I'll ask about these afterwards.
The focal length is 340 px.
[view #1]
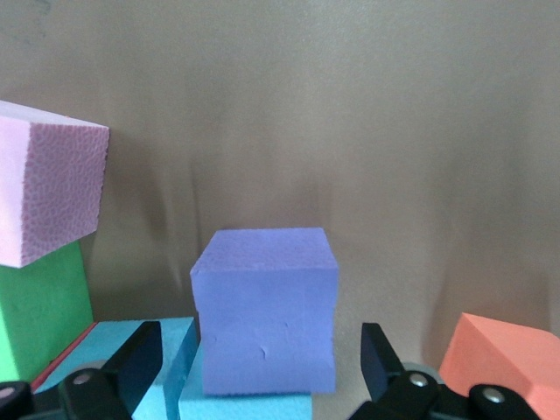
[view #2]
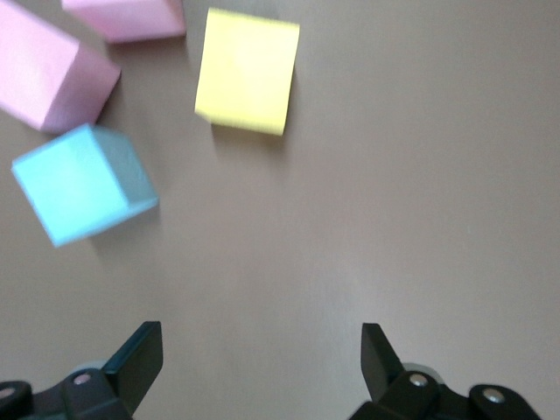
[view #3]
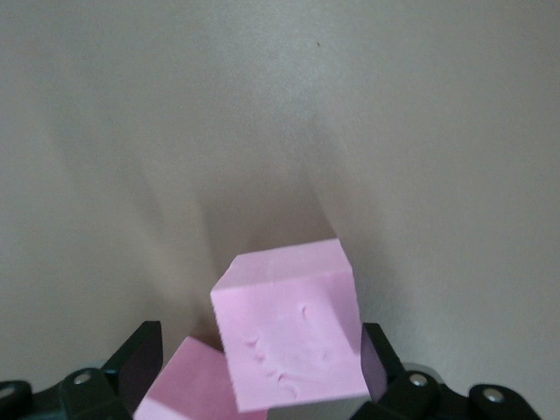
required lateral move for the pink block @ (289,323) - Right
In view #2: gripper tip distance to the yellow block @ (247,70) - 16 centimetres
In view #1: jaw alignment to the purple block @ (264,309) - Right by 0 centimetres and up by 3 centimetres
